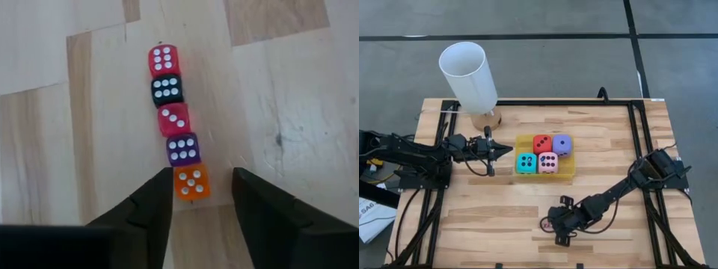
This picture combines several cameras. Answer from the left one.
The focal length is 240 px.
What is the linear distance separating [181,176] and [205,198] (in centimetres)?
1.8

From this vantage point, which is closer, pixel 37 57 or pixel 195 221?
pixel 195 221

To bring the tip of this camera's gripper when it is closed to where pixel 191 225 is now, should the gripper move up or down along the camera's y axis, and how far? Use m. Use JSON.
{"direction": "down", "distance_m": 0.022}

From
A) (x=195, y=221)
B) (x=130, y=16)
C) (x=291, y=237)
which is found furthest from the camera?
(x=130, y=16)

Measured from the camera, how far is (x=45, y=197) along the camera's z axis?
0.125m

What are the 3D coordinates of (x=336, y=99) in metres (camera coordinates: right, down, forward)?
(0.070, -0.016, 0.108)

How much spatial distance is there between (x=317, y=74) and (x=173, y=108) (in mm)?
68

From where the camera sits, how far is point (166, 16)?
0.128 metres

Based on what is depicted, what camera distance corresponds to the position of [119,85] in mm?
127

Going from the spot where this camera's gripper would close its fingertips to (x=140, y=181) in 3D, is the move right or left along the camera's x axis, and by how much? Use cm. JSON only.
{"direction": "left", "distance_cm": 3.1}

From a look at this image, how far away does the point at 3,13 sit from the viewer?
14.6 centimetres

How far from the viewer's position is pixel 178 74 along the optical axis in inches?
4.46

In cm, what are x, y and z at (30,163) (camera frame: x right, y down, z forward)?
(-7.9, 1.6, 12.9)

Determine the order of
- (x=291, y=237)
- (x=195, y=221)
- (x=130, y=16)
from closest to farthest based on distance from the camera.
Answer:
(x=291, y=237)
(x=195, y=221)
(x=130, y=16)

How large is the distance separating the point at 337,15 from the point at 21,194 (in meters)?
0.180

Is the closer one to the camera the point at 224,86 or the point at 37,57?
the point at 224,86

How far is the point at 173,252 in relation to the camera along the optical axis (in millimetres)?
111

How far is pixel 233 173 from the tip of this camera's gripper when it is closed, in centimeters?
1.3

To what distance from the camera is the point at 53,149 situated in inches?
5.06

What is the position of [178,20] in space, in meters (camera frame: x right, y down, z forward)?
(-0.001, -0.059, 0.126)

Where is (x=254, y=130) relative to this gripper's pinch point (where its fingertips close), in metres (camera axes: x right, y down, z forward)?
(0.023, -0.021, 0.003)

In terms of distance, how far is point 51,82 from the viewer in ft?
0.440

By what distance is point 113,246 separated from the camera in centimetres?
4.2

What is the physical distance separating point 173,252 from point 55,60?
0.387ft

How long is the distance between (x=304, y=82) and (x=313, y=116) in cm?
1.7

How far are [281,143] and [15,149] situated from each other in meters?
0.137

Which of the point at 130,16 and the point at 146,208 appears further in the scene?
the point at 130,16
